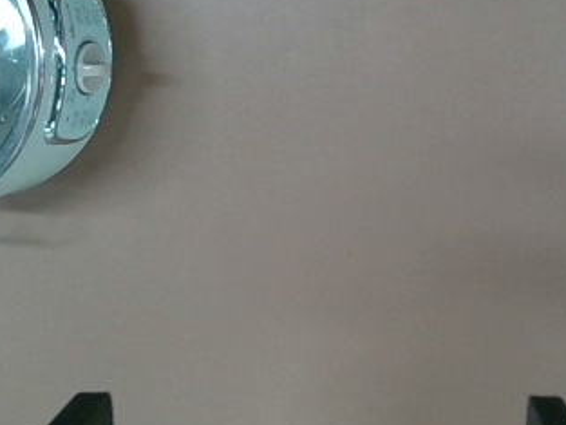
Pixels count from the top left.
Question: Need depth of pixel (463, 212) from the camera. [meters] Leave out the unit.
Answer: 0.609

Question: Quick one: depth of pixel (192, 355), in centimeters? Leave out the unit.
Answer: 68.6

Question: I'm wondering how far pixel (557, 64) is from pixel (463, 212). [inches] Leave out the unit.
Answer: 5.9

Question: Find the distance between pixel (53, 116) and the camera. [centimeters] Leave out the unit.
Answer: 53.6

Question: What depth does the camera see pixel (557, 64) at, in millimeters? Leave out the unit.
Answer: 565

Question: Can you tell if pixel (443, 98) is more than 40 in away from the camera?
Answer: Nope

